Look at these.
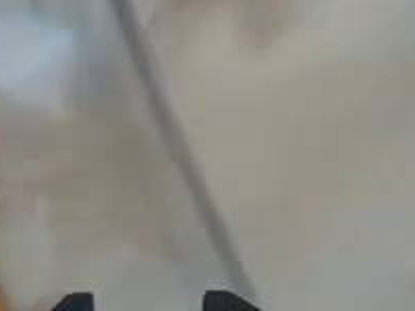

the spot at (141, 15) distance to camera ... 22.8 centimeters
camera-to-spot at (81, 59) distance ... 22.6 centimeters
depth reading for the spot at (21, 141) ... 22.5 centimeters
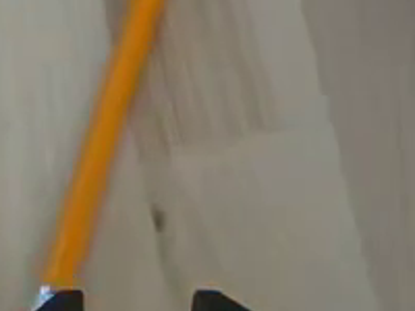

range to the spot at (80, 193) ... 16.0 centimeters
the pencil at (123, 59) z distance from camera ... 16.5 centimeters
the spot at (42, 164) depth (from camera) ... 16.3 centimeters
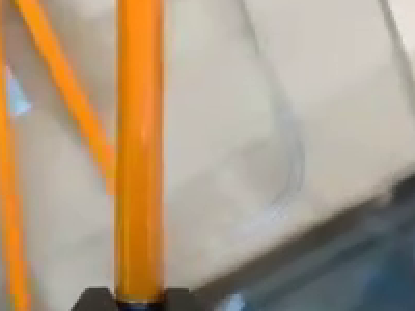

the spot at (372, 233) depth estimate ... 31.0 centimeters
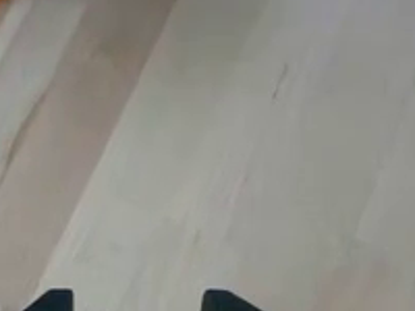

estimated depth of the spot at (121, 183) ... 37.7 centimeters
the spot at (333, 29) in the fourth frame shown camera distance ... 40.3 centimeters
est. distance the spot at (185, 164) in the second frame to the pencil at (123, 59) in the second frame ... 3.0 centimeters
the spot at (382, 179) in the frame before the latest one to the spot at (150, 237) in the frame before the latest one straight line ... 22.1 centimeters
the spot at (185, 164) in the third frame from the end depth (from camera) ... 16.8 centimeters
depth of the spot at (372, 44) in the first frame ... 24.1 centimeters
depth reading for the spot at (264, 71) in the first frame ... 23.6 centimeters
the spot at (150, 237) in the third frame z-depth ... 9.9 centimeters
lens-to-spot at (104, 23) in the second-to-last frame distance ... 25.0 centimeters
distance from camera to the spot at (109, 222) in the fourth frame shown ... 37.0 centimeters
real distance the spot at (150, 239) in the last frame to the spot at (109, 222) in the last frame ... 2.5 centimeters
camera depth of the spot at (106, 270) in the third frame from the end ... 16.2 centimeters
